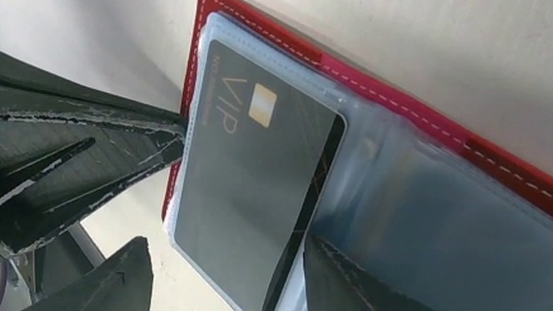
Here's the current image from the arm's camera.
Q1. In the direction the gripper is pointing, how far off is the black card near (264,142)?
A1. 2.4 centimeters.

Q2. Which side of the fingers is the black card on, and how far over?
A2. Right 1.1 centimeters.

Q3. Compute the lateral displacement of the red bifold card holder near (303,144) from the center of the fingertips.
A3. Right 2.1 centimeters.

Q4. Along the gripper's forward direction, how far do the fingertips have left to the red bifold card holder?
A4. 1.6 centimeters.

